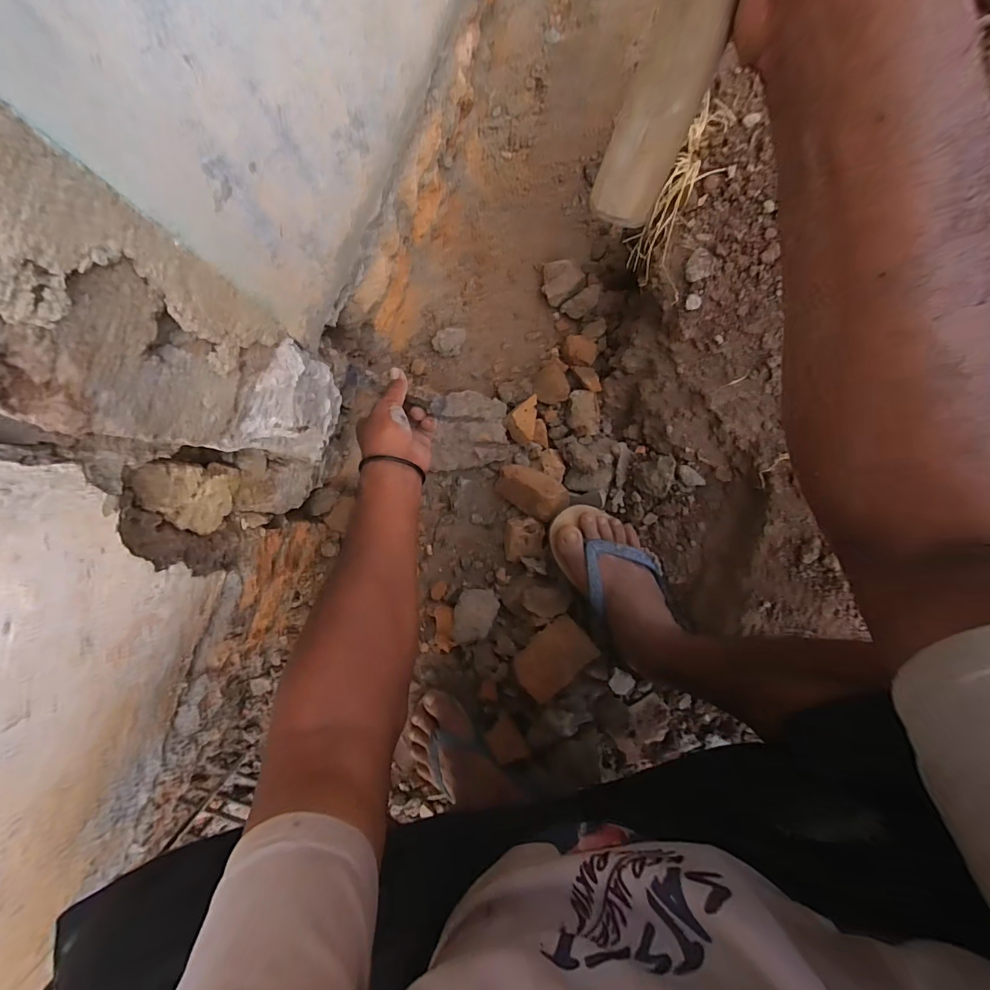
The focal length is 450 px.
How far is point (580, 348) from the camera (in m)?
0.66
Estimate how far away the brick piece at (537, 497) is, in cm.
66.2
